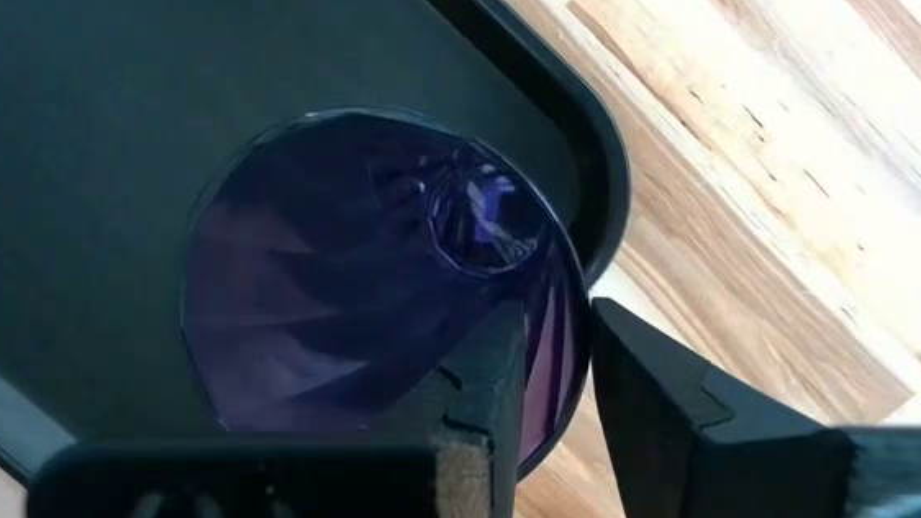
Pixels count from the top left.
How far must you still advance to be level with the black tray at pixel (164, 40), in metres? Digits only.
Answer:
0.183
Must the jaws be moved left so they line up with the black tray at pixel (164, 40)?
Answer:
Yes.
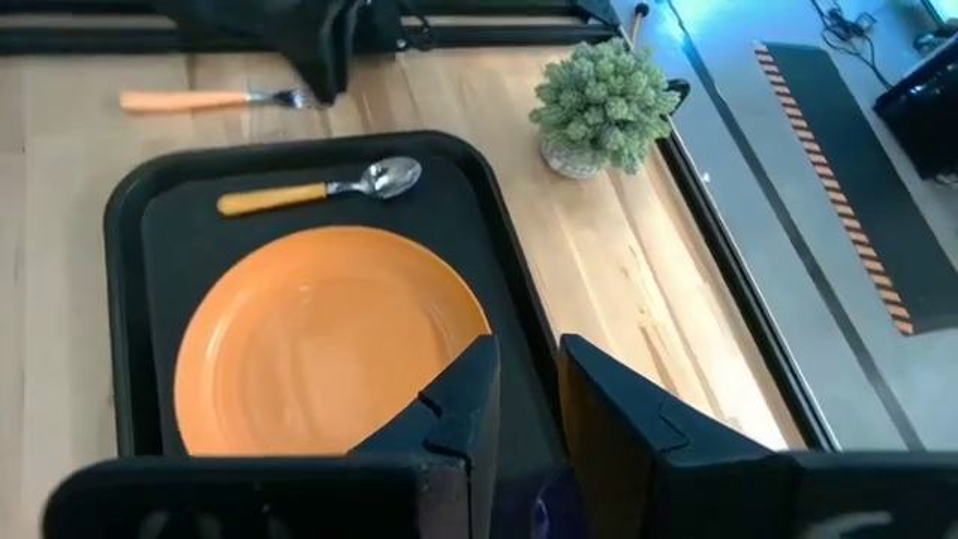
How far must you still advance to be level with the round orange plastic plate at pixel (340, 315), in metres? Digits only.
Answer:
0.299
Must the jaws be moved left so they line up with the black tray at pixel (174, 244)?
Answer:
Yes.
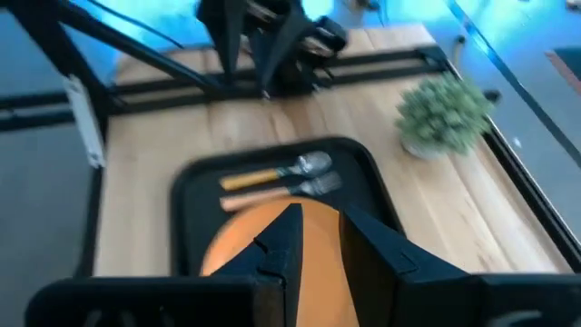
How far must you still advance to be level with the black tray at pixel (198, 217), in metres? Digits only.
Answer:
0.324
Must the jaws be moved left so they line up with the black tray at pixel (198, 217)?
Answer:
Yes.
